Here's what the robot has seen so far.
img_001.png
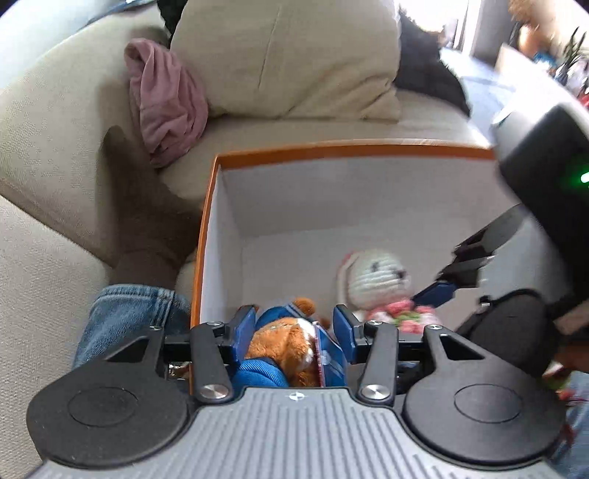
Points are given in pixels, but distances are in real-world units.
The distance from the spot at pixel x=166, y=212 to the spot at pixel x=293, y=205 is 15.2 centimeters.
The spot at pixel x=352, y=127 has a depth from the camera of 39.7 centimeters.
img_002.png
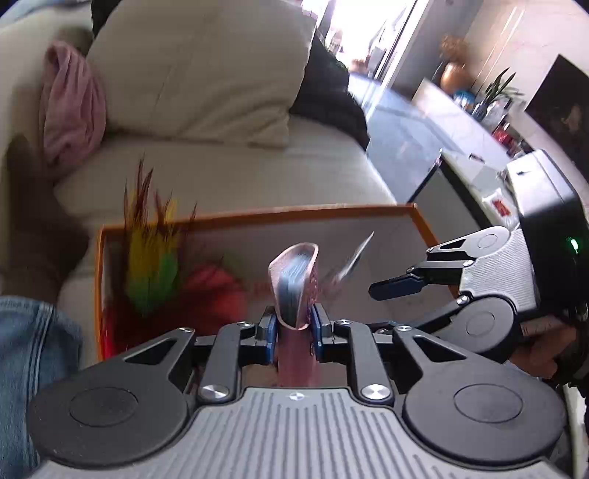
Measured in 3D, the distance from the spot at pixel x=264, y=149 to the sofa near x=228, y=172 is 8.6 centimeters.
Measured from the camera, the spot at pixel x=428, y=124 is 206.2 centimeters away.
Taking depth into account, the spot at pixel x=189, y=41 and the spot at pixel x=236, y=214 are 36.6 centimeters apart.
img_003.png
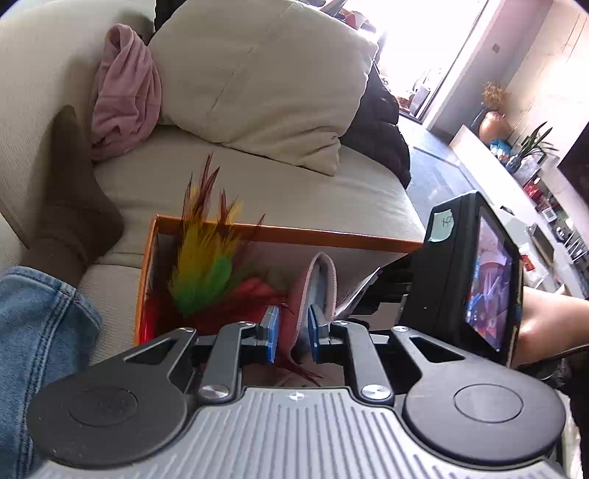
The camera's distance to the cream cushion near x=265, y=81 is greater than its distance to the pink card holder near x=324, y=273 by 18.7 centimeters.
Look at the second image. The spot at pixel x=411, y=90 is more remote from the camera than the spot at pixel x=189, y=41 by 196.5 centimeters.
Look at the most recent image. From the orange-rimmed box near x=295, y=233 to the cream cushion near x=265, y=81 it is 32.1 centimeters.
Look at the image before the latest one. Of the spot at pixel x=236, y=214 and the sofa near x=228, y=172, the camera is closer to the spot at pixel x=236, y=214.
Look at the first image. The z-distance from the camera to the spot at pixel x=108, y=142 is 28.5 centimeters.
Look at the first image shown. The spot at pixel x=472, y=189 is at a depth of 26.5 centimeters.
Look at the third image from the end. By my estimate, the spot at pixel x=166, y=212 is 29.5 centimeters from the camera.
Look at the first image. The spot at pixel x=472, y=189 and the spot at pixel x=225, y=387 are 31.5 centimeters apart.
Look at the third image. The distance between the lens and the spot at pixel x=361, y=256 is 22.6 centimeters.
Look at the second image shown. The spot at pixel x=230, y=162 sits 38.6 centimeters from the camera.
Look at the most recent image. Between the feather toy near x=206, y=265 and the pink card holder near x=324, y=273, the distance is 8.1 centimeters.
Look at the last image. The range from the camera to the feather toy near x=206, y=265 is 16.8 centimeters.
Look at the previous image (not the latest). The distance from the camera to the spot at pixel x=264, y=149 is 42.5 centimeters.
